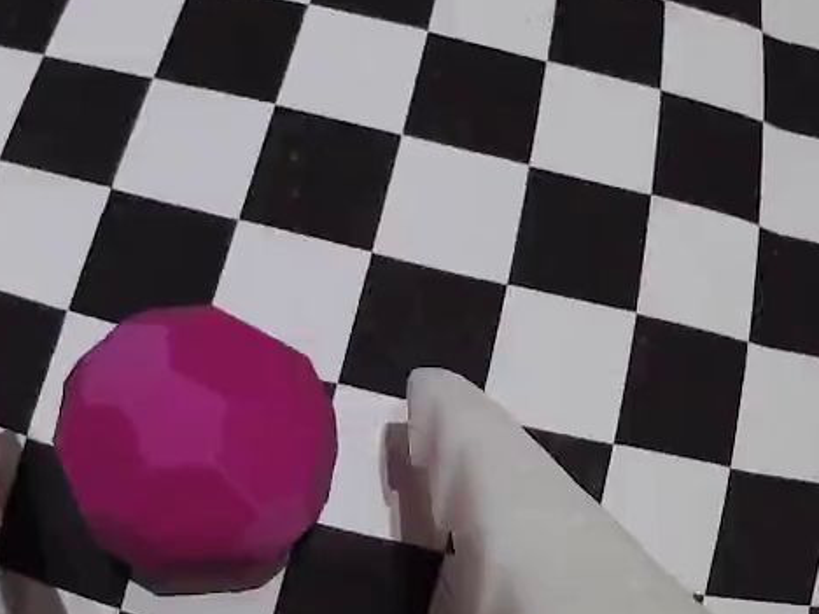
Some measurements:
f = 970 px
What vertical direction in the picture is the checkered cloth at column 455, row 93 from the pink ball, up or down?
Up

Depth check: is the checkered cloth at column 455, row 93 closer to or farther from the camera than the pink ball is? Answer closer or farther.
Farther

Is the pink ball narrow enough for gripper fingers that max out at 20 millimetres? (yes/no)
No

Relative to the checkered cloth at column 455, row 93, tell me if the pink ball is right or left in the image.
Left

